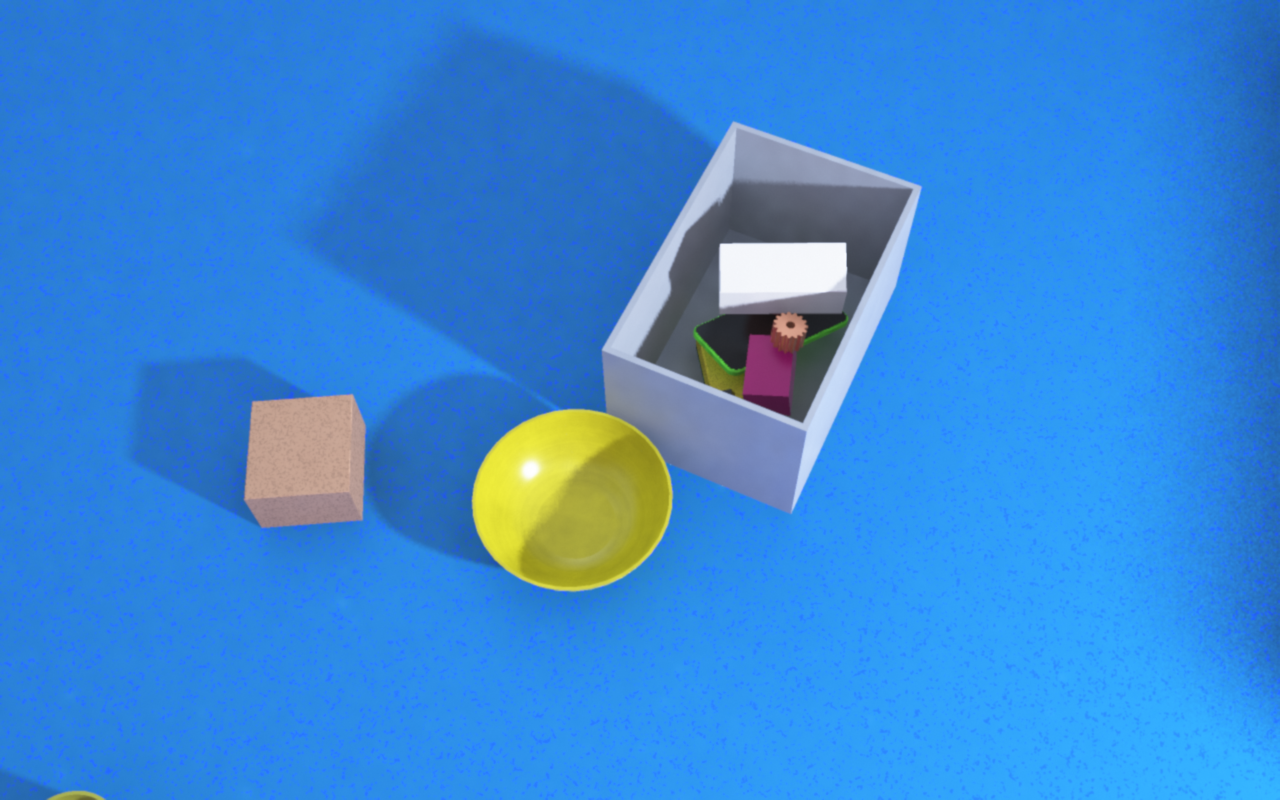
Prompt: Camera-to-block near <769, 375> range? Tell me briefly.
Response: Around 1.26 m.

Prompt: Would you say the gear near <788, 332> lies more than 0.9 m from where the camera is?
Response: yes

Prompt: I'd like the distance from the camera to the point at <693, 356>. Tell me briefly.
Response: 1.39 m, roughly.

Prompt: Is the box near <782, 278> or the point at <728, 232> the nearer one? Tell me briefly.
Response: The box near <782, 278> is closer to the camera.

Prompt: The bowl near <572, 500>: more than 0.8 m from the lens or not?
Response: yes

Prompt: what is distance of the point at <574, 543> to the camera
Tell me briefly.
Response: Around 1.29 m.

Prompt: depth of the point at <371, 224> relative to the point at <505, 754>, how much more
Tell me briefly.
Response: 0.30 m farther.

